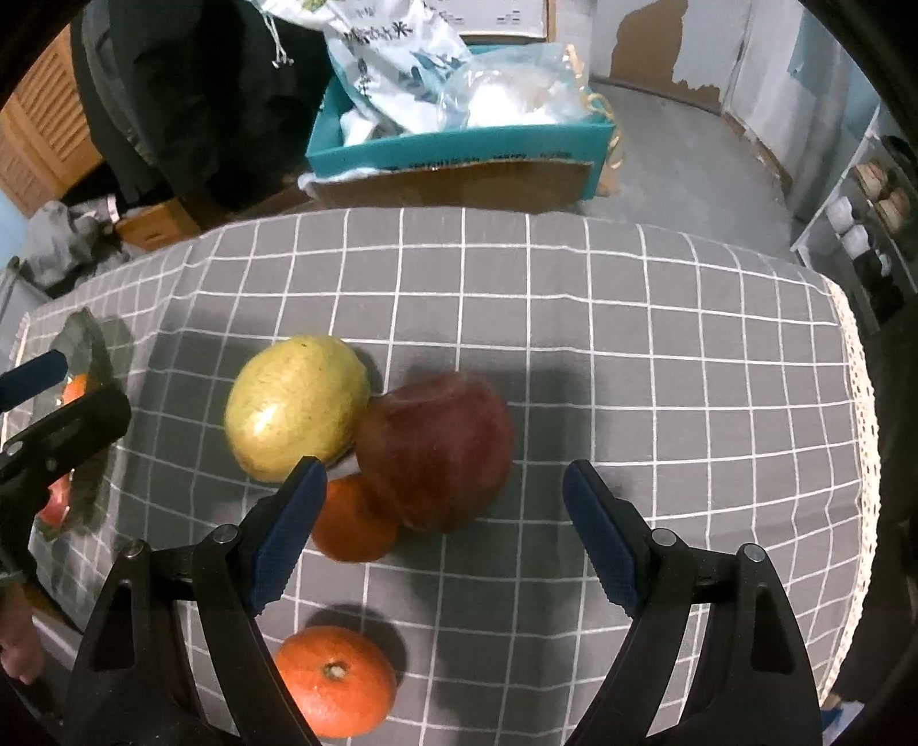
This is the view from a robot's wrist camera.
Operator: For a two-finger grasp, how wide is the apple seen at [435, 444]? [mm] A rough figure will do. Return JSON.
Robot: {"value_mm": 61}
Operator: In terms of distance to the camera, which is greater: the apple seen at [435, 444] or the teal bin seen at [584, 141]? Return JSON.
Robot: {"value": "teal bin"}
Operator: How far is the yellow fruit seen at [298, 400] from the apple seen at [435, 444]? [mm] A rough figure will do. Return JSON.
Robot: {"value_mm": 60}
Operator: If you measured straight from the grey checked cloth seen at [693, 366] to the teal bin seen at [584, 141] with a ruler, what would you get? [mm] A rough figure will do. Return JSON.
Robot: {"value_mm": 282}
